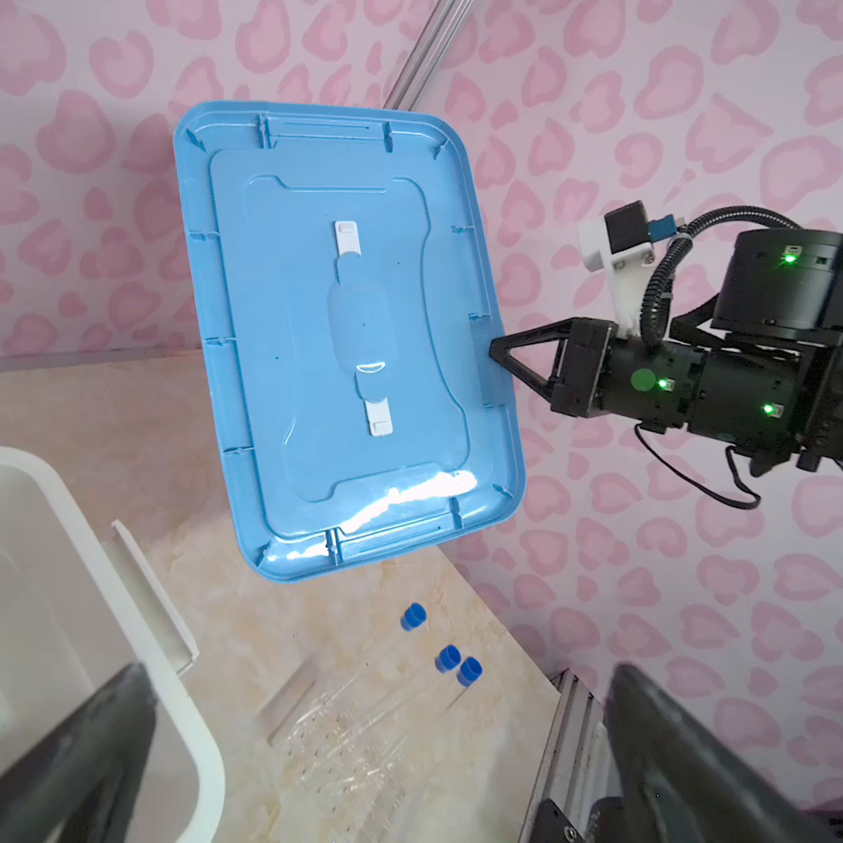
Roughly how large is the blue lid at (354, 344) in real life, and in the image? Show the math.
Physical span ~ 34.0 cm
Edges: (315, 105), (389, 557)
Span in the image = sqrt((389 - 315)**2 + (557 - 105)**2) = 458 px
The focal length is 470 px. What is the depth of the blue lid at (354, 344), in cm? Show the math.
Distance from the camera = focal length * physical span / span in the image = 470 * 34.0 / 458 = 34.9 cm
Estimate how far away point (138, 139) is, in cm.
49.7
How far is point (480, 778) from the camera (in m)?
0.517
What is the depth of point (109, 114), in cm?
46.2
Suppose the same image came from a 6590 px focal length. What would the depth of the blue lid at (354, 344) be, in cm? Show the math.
Distance from the camera = focal length * physical span / span in the image = 6590 * 34.0 / 458 = 489.2 cm
